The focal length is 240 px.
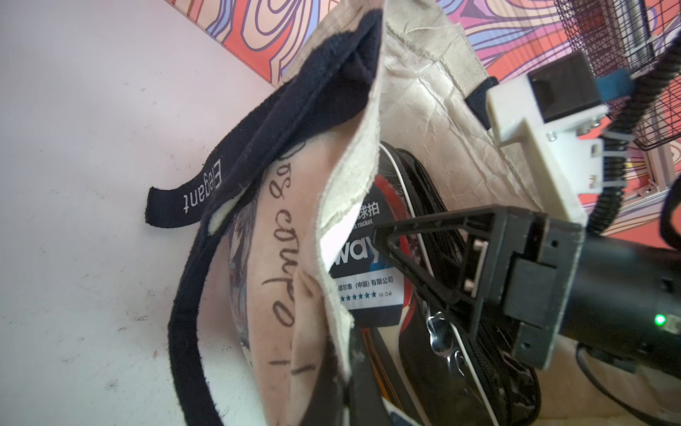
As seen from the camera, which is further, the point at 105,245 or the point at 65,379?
the point at 105,245

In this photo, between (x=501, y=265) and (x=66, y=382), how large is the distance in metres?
0.257

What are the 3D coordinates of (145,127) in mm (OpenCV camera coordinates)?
(-204, -80, 247)

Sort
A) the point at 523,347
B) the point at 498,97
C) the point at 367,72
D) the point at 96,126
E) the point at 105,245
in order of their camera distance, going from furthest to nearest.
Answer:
the point at 96,126
the point at 105,245
the point at 498,97
the point at 523,347
the point at 367,72

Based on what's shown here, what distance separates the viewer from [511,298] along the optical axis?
115 mm

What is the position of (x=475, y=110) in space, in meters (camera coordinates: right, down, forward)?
(0.122, -0.085, 0.216)

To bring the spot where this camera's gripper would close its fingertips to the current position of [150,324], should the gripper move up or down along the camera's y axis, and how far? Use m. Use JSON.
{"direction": "down", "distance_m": 0.031}

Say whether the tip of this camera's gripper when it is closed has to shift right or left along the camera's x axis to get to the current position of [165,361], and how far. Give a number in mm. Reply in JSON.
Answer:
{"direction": "left", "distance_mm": 130}

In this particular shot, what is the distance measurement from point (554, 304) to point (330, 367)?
0.110m

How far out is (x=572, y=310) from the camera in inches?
4.68

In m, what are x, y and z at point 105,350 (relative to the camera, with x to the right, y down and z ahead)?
(-0.158, 0.088, 0.159)

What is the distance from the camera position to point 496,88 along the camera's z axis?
0.465 feet

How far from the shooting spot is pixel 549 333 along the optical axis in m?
0.111

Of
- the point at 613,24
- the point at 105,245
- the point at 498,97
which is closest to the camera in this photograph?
the point at 498,97

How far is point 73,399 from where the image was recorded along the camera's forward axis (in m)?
0.142

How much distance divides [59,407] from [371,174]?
0.217m

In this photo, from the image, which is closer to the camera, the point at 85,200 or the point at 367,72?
the point at 367,72

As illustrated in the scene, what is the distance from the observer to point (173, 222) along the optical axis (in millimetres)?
210

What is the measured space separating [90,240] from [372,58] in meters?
0.233

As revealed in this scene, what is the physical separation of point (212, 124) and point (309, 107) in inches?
10.76

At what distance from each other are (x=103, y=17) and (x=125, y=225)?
255mm

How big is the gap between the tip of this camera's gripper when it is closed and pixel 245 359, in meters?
0.159

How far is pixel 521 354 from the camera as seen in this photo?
115 millimetres

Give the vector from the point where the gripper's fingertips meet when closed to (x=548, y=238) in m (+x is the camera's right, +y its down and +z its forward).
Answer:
(0.097, -0.038, 0.016)

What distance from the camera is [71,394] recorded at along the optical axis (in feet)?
0.466

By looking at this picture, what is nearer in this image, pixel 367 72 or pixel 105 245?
pixel 367 72

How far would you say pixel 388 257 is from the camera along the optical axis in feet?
0.563
